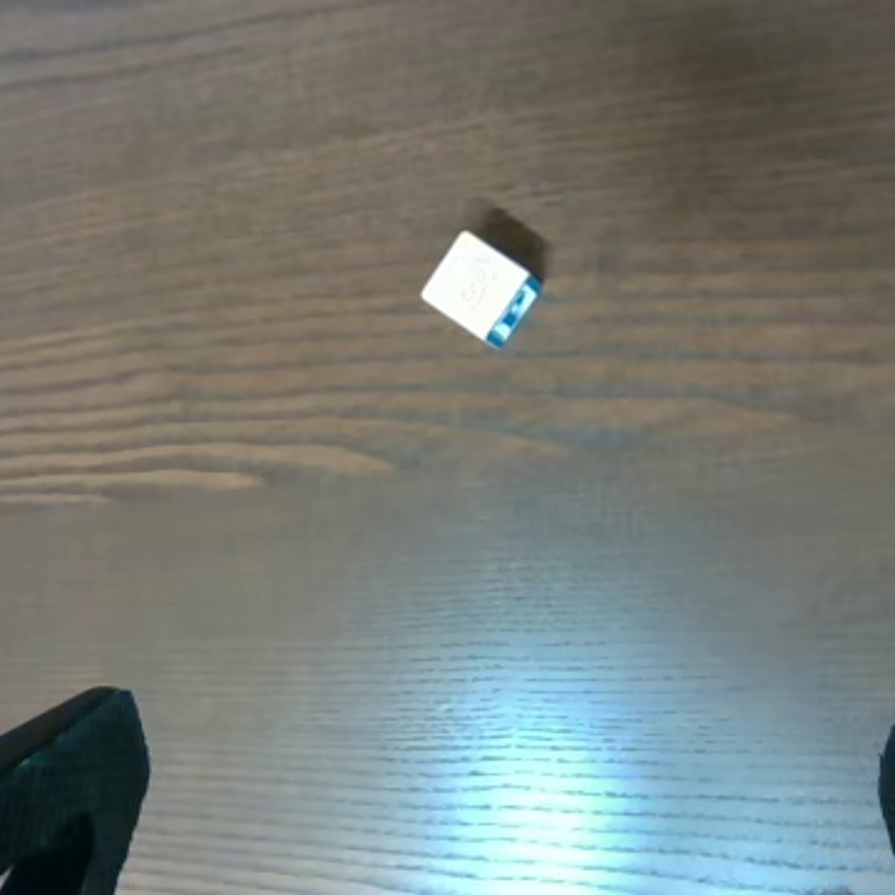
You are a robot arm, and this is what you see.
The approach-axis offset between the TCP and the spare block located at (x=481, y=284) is 222 millimeters.
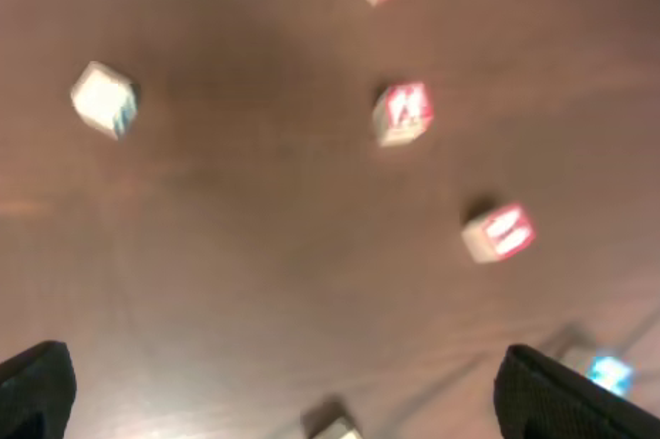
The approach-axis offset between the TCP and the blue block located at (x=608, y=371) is 173 millimeters.
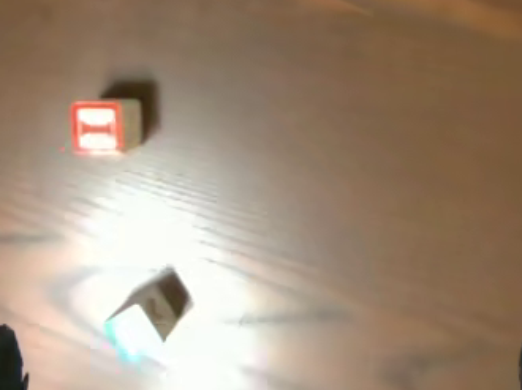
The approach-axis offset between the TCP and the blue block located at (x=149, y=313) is 183 millimeters.
